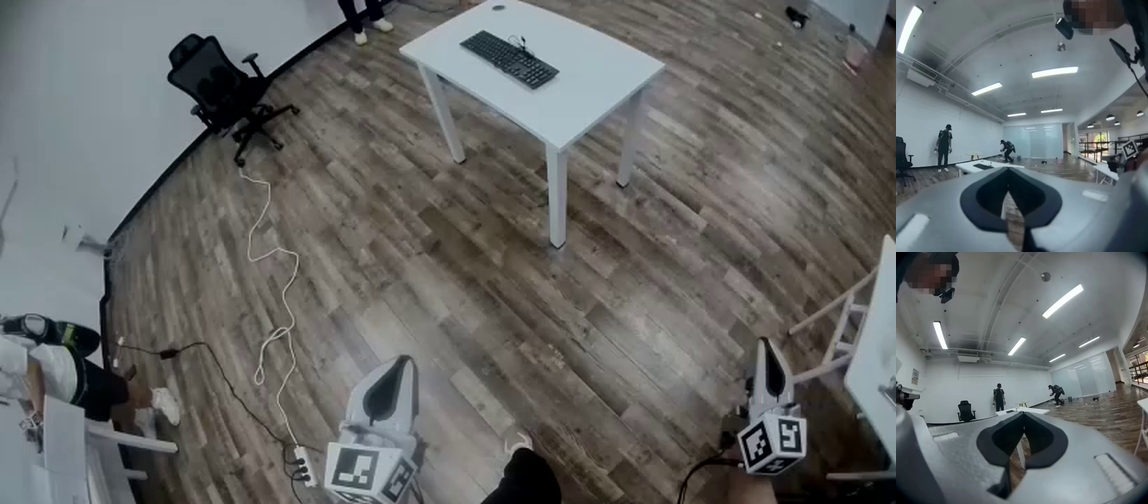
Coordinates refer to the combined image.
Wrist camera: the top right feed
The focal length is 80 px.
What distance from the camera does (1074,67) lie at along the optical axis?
1.639 metres

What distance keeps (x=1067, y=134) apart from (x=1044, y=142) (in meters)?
2.389

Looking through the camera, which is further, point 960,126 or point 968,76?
point 960,126

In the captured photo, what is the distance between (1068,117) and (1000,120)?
437.2 cm

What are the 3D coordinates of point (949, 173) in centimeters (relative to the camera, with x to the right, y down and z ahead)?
(-212.8, 148.0, 173.7)

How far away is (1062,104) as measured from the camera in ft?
17.744

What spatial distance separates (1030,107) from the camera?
5801mm

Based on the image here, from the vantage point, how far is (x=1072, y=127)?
17.421 ft

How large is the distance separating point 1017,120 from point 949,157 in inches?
186.36

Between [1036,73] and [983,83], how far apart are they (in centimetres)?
238.3

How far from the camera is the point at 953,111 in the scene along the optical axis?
274.4 cm

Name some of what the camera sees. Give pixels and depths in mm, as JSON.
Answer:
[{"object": "distant table", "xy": [973, 166], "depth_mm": 984}]

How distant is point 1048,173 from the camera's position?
103.26 inches

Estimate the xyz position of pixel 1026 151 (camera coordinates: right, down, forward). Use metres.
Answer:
(0.304, 1.674, 5.490)

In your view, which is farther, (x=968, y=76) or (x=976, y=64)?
(x=968, y=76)

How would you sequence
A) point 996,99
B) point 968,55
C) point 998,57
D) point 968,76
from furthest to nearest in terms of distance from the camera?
point 996,99 → point 968,76 → point 998,57 → point 968,55

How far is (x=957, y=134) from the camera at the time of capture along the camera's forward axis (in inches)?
114.18

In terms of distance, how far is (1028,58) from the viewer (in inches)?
87.53
